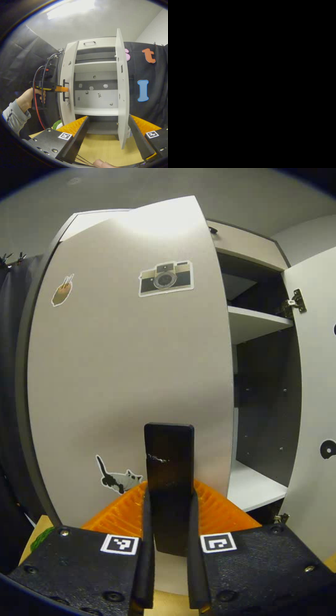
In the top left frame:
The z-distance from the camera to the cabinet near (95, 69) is 0.767m.
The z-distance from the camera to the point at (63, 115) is 0.518m.
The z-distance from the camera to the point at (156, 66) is 0.580m.
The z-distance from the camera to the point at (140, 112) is 0.656m.
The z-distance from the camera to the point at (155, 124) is 0.512m.
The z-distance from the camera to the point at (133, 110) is 0.703m.
